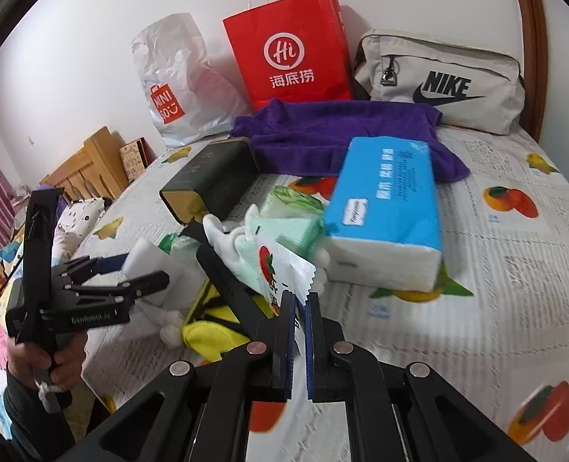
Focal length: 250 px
Operator: For this image, determine the depth of point column 264, row 40. In centimetres, please.
Robot: Point column 264, row 40 lies at roughly 39.3 cm from the camera.
Operator: distance camera point column 225, row 317
In centimetres, please.
Robot: The estimated depth of point column 225, row 317 from the camera is 18.6 cm.
Operator: Give me the direct distance from point column 264, row 40 to point column 225, row 317. In centimetres, please.
Robot: Measured point to point, point column 264, row 40 and point column 225, row 317 are 50.5 cm apart.
Operator: Depth check: which is nearer the camera, point column 245, row 65 or point column 417, row 126?
Robot: Point column 245, row 65 and point column 417, row 126 differ in depth, and the closer of them is point column 417, row 126.
Operator: Need to know the nearer one: point column 291, row 51 or point column 200, row 263.
Robot: Of point column 291, row 51 and point column 200, row 263, the lower depth value goes to point column 200, row 263.
Operator: More than 70 cm between the camera and point column 453, row 62? (Y/N)
Robot: N.
Operator: Distance between point column 417, row 126 and point column 245, row 65 please
In centimetres, please.
Robot: Measured point to point, point column 417, row 126 and point column 245, row 65 are 38.0 cm apart.
